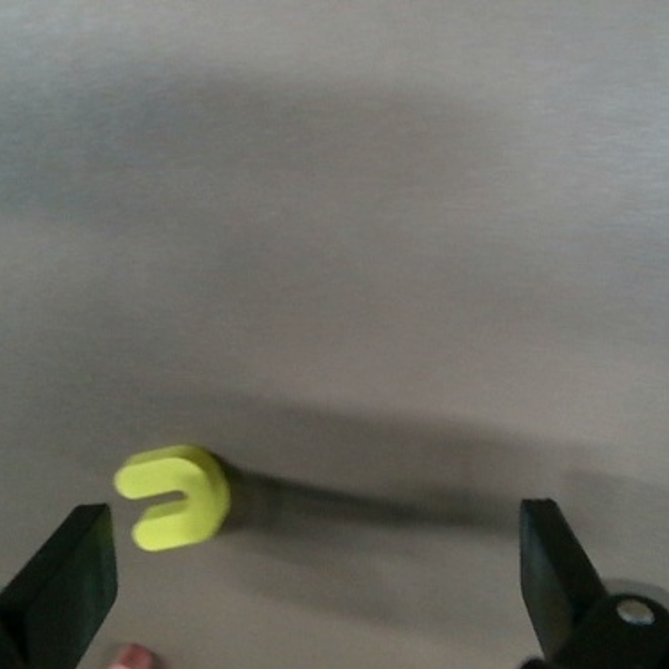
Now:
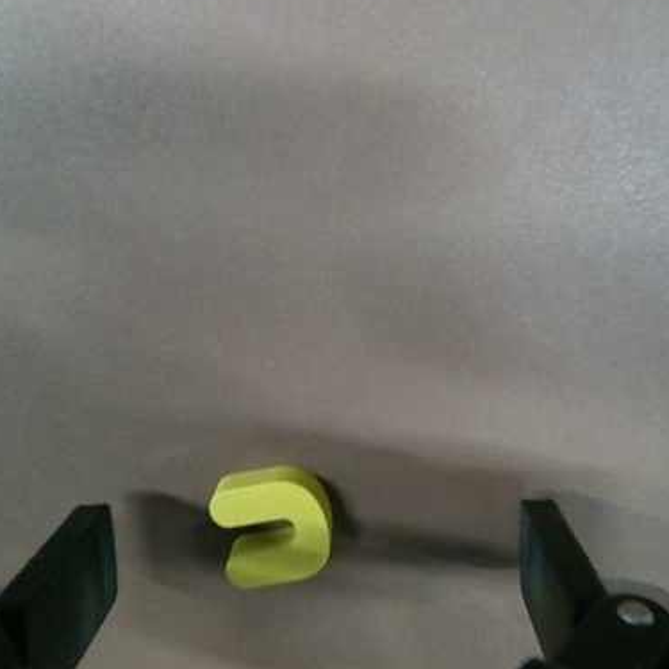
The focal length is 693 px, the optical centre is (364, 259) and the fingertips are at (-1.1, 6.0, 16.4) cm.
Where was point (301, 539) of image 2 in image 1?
[192, 509]
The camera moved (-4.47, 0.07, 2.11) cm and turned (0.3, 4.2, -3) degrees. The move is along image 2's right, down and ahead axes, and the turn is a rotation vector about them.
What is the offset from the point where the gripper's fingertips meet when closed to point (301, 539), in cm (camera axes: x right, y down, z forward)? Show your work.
Match in image 1: (192, 509)
Lens distortion: small
Without the rotation = (192, 509) rotated by (-0.3, -4.2, 3) degrees = (123, 508)
Shift in x = 123 - 301 = -178 px
Pixels from centre = 123 - 364 = -241 px
Depth = (focal length * move right - pixels from centre * move ahead) / shift = (693 * (-4.47) - (-241) * 2.11) / (-178) = (-3097.71 - (-508.51)) / (-178) = -2589.2 / (-178) = 14.5 cm
Right of the camera = (x - centre x) * depth / focal length = (301 - 364) * 14.5 / 693 = -1.3 cm
Down from the camera = (y - centre y) * depth / focal length = (539 - 259) * 14.5 / 693 = 5.9 cm
Offset = (right, down, depth) - fingertips = (-1.3, 5.9, 14.5) - (-1.1, 6.0, 16.4) = (-0.2, -0.1, -1.9) cm
Would the fingertips close on that exact spot? yes
